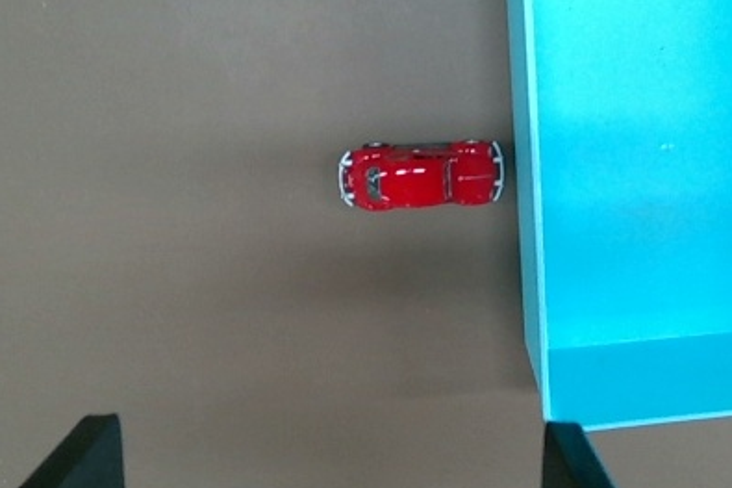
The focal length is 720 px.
[request] How far to the side of the end effector does the car lie?
(A) right 1.5 inches (B) left 1.5 inches
[reply] A
[request] What depth would a depth sensor at the camera report for the car?
(A) 82.1 inches (B) 19.2 inches (C) 50.6 inches (D) 31.2 inches
[reply] B
